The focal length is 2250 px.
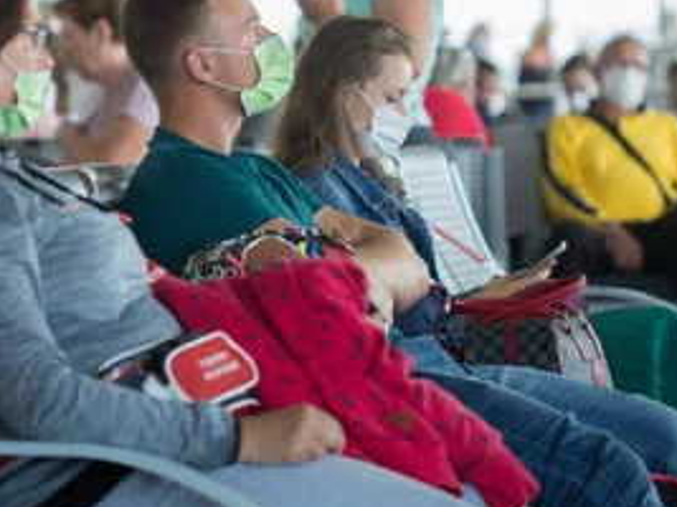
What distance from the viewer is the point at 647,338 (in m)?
4.24

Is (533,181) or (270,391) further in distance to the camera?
(533,181)

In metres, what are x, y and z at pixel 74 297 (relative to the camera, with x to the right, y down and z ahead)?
(-0.33, 0.06, 2.80)

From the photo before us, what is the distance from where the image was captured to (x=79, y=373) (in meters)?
2.67

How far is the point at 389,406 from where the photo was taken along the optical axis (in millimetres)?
2905

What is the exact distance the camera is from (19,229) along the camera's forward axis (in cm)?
272

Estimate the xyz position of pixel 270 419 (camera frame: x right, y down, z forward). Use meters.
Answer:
(-0.08, 0.20, 2.76)

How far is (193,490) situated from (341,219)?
133cm

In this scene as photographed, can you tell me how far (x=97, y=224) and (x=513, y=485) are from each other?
2.16ft

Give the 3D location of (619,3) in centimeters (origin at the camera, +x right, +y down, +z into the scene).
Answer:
(334, -296, 2668)

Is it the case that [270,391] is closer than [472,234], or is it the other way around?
[270,391]

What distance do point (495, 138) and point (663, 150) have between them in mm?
629

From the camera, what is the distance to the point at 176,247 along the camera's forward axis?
3.48 m

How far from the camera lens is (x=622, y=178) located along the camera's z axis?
803 centimetres

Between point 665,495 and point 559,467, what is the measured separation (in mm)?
280

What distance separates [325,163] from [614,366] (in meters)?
0.66

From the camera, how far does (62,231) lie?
2799 millimetres

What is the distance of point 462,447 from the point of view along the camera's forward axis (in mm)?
2969

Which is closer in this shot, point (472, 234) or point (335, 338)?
point (335, 338)

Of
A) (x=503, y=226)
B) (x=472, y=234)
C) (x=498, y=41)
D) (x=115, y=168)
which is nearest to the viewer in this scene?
(x=115, y=168)

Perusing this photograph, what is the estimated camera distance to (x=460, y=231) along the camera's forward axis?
539 cm

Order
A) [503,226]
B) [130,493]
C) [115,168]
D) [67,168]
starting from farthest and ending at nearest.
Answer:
[503,226]
[115,168]
[67,168]
[130,493]

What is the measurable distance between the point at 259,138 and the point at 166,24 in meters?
5.05
